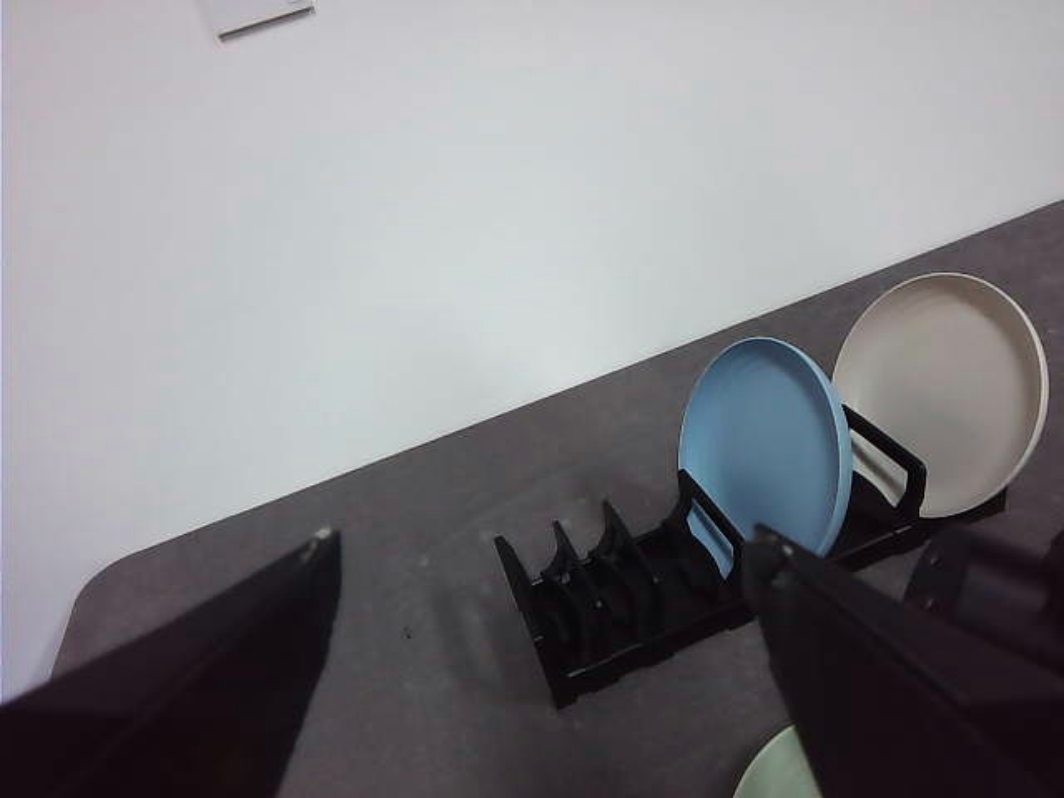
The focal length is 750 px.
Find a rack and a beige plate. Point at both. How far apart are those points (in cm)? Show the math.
Rack: pixel (624, 600), depth ≈ 62.0 cm
Beige plate: pixel (948, 391), depth ≈ 61.7 cm
Offset across the image ≈ 31.4 cm
Depth offset = 62.0 - 61.7 = 0.3 cm
Total distance = √(offset across the image² + depth offset²) = √(31.4² + 0.3²) = 31.4 cm
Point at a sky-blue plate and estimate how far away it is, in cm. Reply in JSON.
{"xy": [765, 433], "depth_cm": 61.4}
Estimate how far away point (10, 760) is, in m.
0.060
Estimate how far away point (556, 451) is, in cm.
83.6
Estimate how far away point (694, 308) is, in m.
0.927
